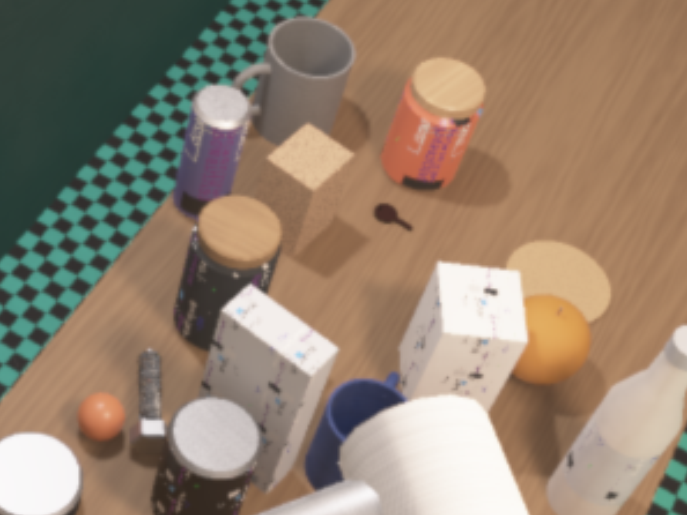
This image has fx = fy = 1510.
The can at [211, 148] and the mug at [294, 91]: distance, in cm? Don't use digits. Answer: Fourteen centimetres.
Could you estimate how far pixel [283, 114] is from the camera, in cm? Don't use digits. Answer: One hundred forty-eight centimetres.
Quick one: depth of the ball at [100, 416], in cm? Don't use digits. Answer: One hundred twenty-three centimetres.
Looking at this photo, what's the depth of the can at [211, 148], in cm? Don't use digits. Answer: One hundred thirty-five centimetres.
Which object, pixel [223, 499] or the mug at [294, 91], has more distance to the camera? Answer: The mug at [294, 91].
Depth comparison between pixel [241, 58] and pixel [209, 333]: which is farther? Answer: Pixel [241, 58].
